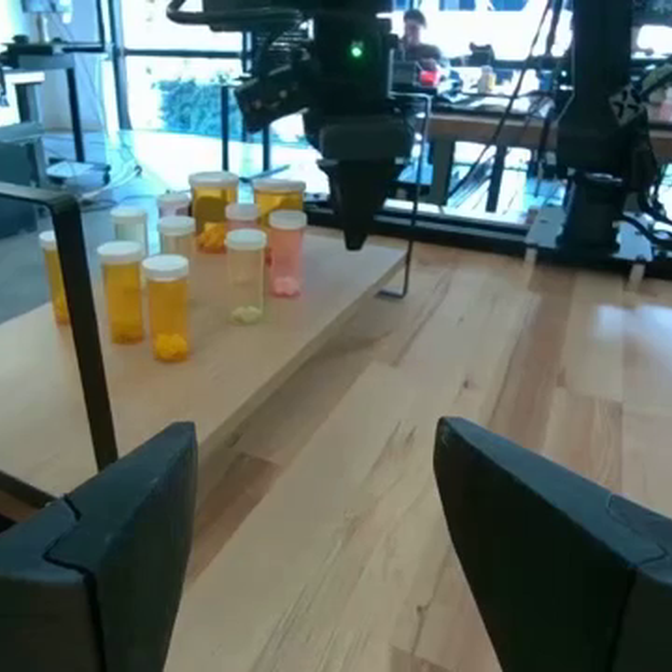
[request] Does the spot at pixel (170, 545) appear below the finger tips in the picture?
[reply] yes
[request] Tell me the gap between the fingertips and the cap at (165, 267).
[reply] approximately 10.8 in
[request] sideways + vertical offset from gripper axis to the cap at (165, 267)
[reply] left: 2.7 in / down: 1.1 in
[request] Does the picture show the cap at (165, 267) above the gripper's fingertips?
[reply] yes
